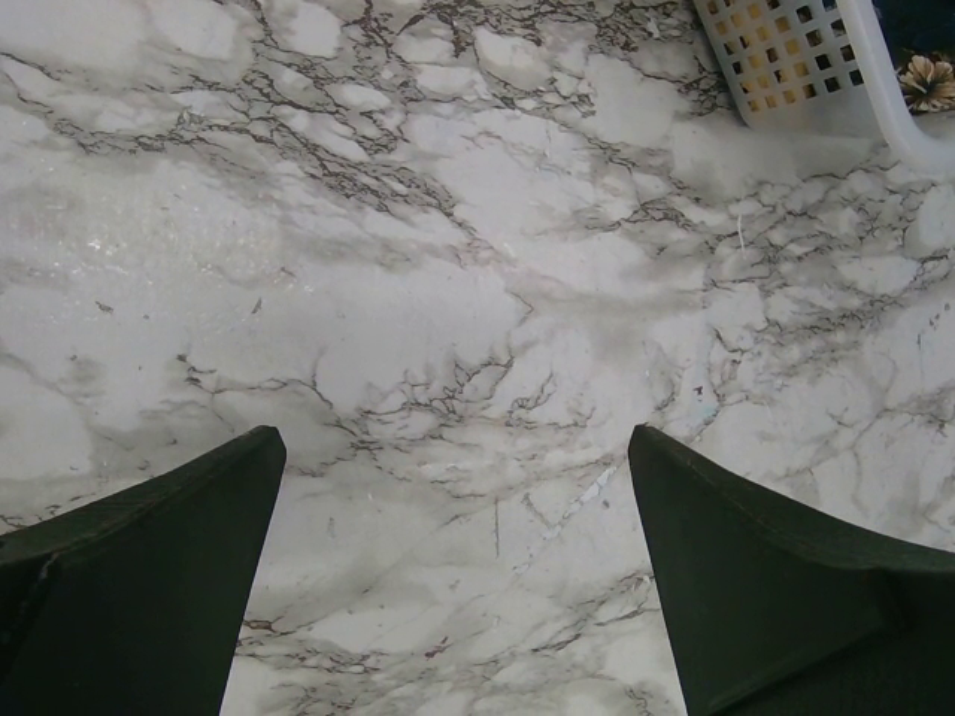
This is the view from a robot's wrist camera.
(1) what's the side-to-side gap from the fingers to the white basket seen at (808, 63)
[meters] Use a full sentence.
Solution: Measured sideways from the fingers, the position of the white basket seen at (808, 63) is 0.148m to the right.
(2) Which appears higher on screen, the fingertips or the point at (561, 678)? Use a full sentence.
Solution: The fingertips are higher in the image.
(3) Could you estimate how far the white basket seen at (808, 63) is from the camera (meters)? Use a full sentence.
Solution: The distance between the lens and the white basket seen at (808, 63) is 0.251m.
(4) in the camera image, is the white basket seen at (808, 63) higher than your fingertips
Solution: Yes.
